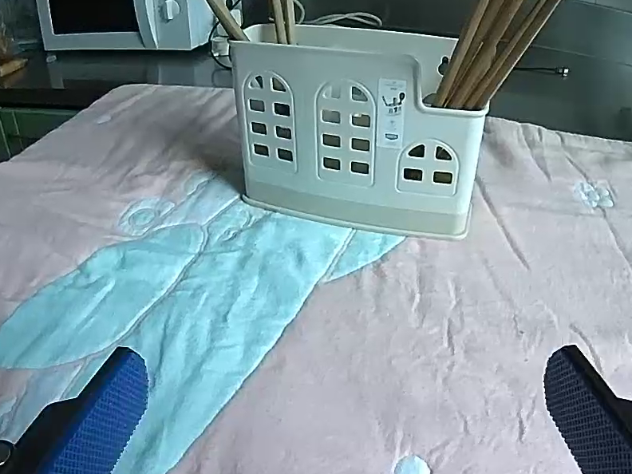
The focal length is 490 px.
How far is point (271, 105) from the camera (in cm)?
36.2
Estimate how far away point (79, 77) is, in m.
0.803
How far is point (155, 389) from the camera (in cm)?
26.1
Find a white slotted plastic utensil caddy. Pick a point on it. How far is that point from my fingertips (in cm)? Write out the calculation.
Where the fingertips would meet: pixel (346, 348), depth ≈ 12.9 cm
White slotted plastic utensil caddy: pixel (341, 140), depth ≈ 35.8 cm
Forward = object depth - fingertip depth = 35.8 - 12.9 = 22.9 cm
Right of the fingertips ≈ -0.1 cm
Down from the fingertips ≈ -8.9 cm
Total distance = √(forward² + right² + down²) = √(22.9² + (-0.1)² + (-8.9)²) = 24.6 cm
